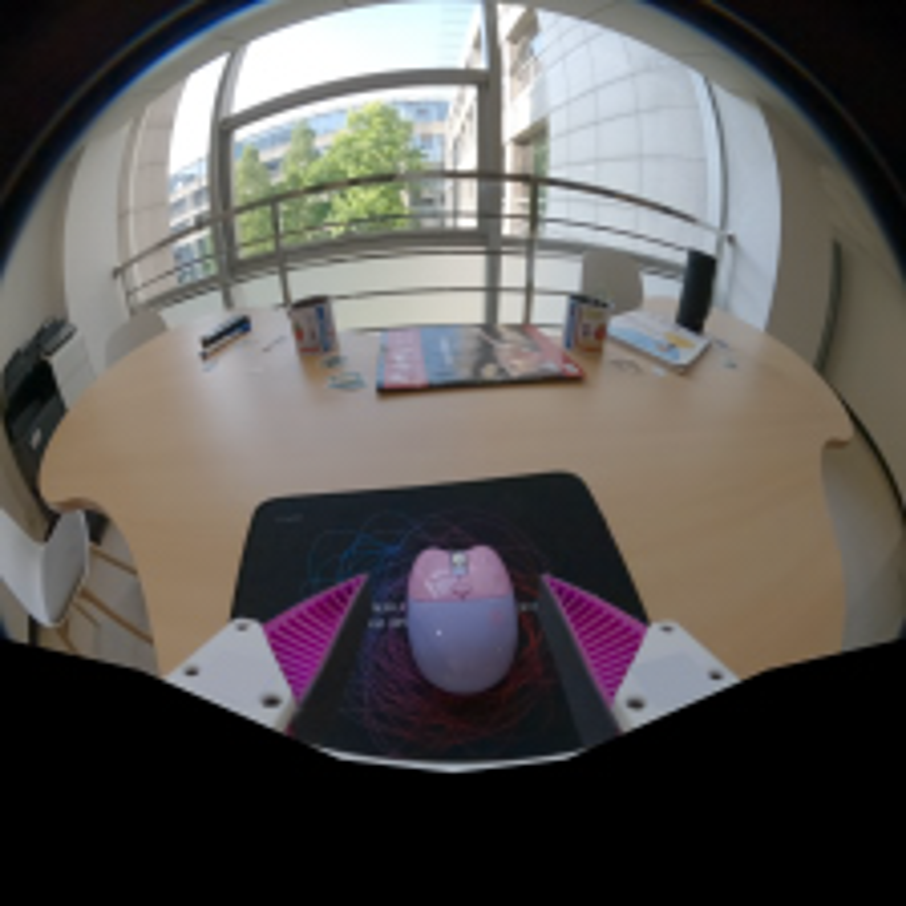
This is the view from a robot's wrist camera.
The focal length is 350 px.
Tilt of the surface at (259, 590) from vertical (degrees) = 89
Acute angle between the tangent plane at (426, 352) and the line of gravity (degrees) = 89
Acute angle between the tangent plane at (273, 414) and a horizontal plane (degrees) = 0
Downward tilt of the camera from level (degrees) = 41
